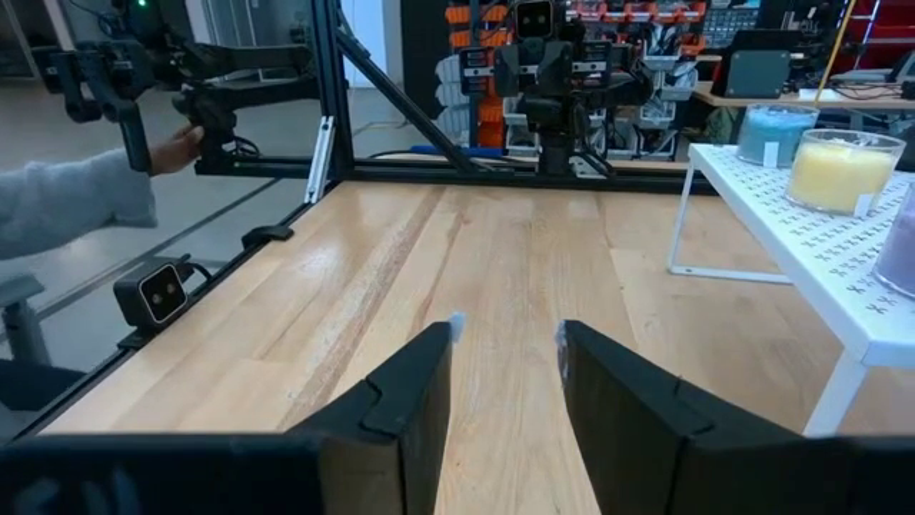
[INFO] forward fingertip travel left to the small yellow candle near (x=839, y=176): 18.0 cm.
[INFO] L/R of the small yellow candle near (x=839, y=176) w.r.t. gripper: Right.
